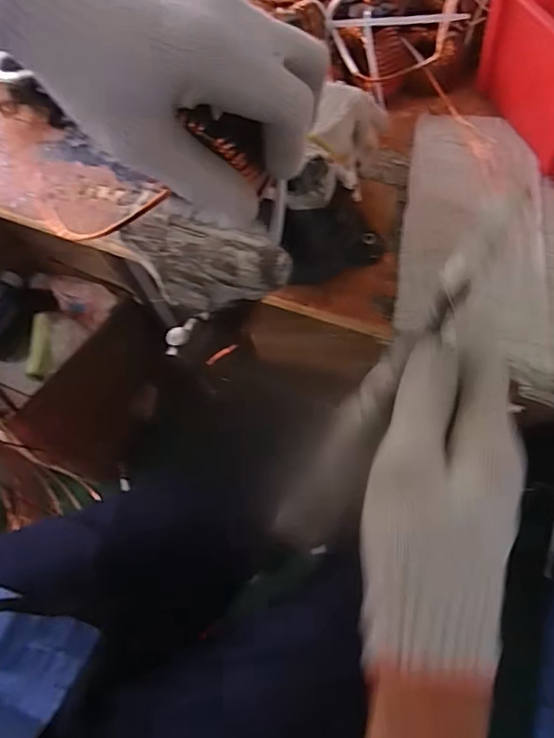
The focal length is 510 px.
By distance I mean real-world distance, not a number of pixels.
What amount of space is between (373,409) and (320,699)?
0.992 ft

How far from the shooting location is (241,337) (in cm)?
104.3

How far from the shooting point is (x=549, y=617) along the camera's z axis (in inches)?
34.99

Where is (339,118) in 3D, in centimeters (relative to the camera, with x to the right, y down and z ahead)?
(4.5, -17.7, 33.8)

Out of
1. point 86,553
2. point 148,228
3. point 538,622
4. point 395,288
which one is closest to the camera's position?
point 148,228

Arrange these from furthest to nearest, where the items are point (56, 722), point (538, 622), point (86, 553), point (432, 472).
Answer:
point (538, 622)
point (86, 553)
point (56, 722)
point (432, 472)

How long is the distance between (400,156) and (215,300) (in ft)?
0.924

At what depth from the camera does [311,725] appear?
1.423ft

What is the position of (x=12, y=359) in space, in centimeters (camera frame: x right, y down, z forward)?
(-48.9, -2.8, 104.5)

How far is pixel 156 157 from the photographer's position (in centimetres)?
23.5

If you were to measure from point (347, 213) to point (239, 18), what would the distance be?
209 millimetres

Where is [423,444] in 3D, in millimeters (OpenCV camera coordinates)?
(65, 31, 219)

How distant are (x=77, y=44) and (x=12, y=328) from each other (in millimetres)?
949

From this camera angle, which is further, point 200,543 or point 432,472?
point 200,543

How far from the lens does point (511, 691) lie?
0.904m

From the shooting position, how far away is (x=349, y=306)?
15.78 inches

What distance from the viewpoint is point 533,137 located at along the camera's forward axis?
0.447m

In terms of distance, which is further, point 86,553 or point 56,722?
point 86,553

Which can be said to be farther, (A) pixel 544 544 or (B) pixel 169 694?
(A) pixel 544 544

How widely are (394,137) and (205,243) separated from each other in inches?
11.82

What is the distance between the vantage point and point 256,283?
0.289 meters

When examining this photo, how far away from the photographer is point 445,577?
20.6 centimetres

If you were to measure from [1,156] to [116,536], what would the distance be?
0.399 metres
